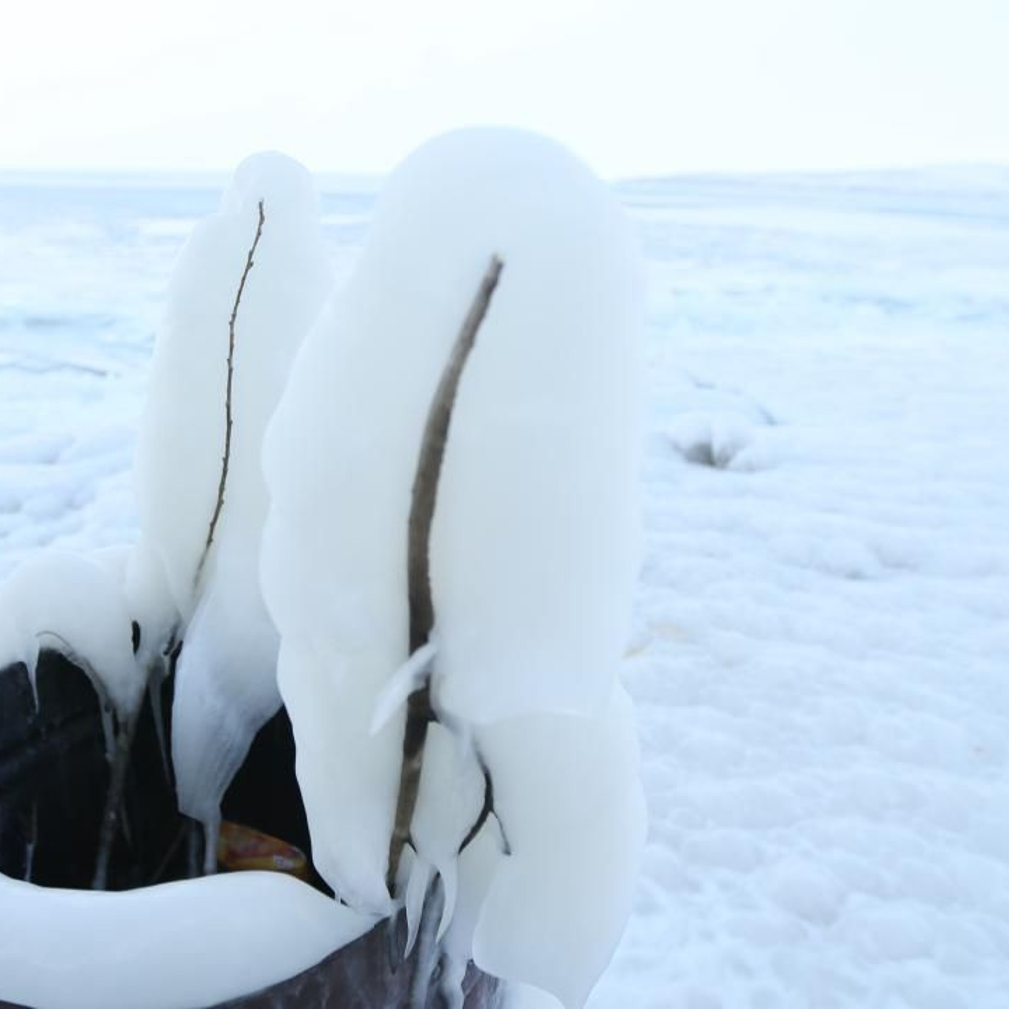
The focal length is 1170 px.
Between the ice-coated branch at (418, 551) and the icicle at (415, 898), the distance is 10.5in.
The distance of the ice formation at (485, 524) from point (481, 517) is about 0.2in.
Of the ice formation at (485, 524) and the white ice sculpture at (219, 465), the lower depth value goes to the ice formation.
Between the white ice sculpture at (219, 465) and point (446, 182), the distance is 18.7in.
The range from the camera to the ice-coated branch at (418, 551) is 30.2in.
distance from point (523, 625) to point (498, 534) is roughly 2.4in
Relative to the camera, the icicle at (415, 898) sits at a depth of 33.4in.
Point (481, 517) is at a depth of 29.7in.
